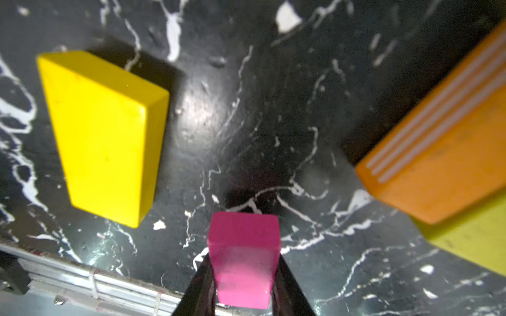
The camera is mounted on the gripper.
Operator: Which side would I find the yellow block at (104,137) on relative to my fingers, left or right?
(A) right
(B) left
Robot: (B) left
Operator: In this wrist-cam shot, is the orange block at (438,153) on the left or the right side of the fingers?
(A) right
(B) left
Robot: (A) right
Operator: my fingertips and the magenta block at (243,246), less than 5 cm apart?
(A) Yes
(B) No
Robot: (A) Yes
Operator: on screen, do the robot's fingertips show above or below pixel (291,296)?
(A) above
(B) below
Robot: (A) above
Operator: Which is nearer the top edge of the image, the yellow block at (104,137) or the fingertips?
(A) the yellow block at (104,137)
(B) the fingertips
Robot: (A) the yellow block at (104,137)
